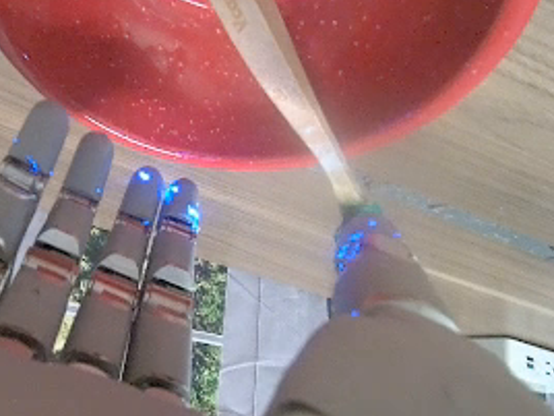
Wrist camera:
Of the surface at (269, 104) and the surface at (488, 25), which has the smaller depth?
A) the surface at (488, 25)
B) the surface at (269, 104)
A
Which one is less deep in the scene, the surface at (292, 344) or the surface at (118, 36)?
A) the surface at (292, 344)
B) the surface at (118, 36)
B
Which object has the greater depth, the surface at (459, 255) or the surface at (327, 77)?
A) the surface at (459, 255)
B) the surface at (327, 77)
A
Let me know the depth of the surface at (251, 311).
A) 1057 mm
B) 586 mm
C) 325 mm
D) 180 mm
B
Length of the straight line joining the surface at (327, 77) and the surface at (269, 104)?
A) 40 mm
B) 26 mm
B
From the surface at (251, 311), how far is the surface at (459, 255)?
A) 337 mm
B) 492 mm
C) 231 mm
C
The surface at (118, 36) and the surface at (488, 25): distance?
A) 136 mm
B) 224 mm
A
